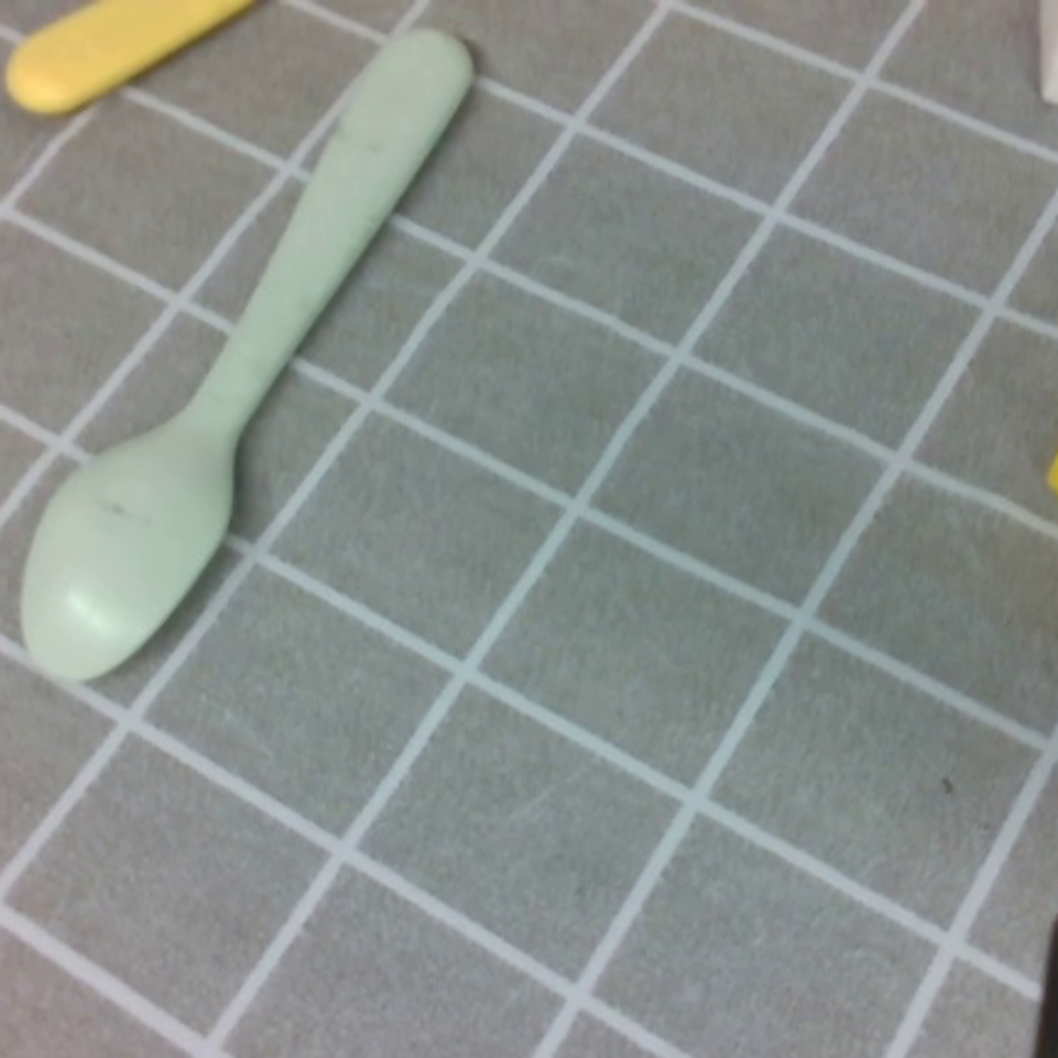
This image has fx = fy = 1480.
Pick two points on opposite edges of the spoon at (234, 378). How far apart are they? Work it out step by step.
Actual size: about 15.6 cm
Endpoints: (39, 663), (462, 47)
Apparent size = sqrt((462 - 39)^2 + (663 - 47)^2) = 747 px
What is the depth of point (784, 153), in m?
0.315
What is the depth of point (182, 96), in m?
0.331
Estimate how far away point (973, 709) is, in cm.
26.3
